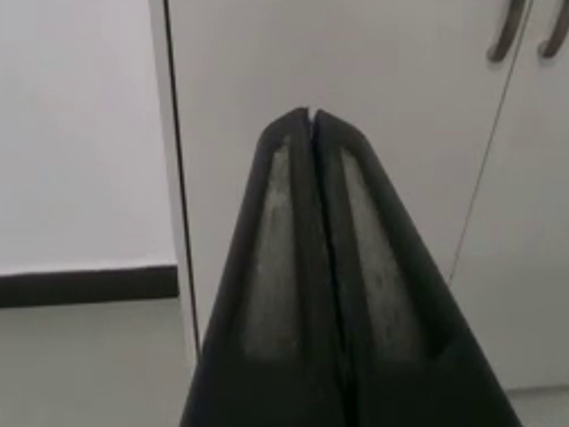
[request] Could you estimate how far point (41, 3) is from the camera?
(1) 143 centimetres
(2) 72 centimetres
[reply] (2) 72 centimetres
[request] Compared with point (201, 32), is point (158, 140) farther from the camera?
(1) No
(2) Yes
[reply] (2) Yes
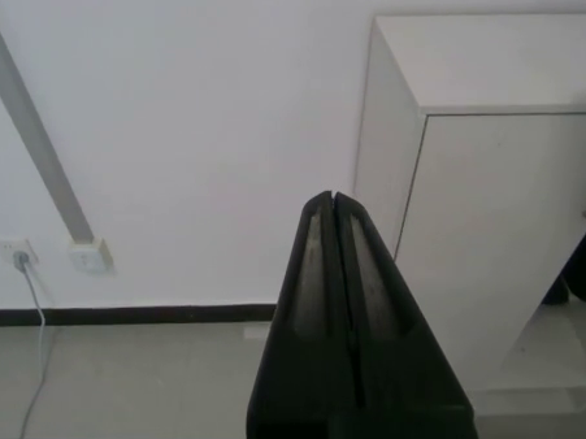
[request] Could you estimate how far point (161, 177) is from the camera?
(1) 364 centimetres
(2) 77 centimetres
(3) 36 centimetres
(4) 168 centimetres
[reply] (2) 77 centimetres
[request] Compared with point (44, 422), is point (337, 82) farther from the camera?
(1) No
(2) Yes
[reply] (1) No
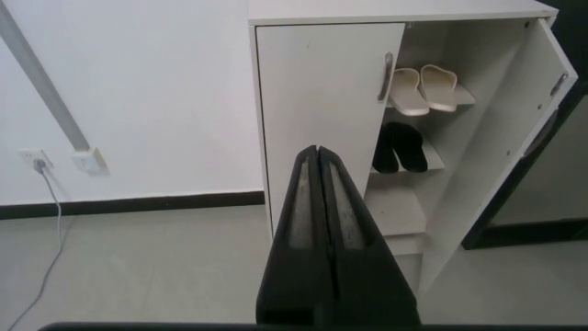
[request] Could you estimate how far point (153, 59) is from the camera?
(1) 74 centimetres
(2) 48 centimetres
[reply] (1) 74 centimetres
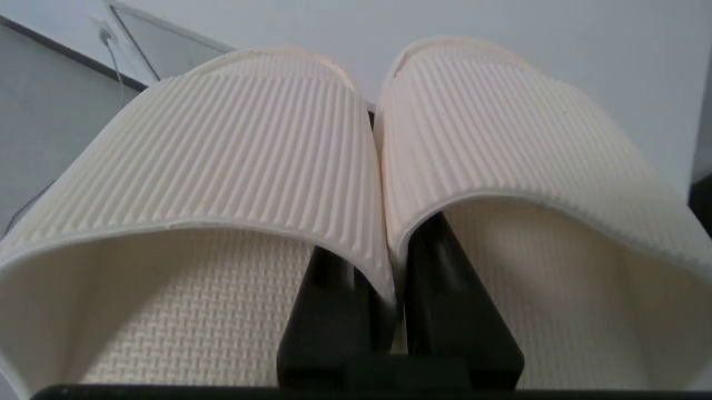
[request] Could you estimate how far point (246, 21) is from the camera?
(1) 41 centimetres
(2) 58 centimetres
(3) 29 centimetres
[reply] (1) 41 centimetres
